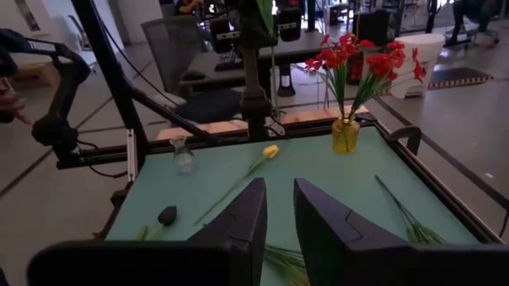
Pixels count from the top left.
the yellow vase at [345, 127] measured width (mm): 64
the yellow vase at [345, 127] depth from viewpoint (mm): 692
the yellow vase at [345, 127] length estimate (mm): 95
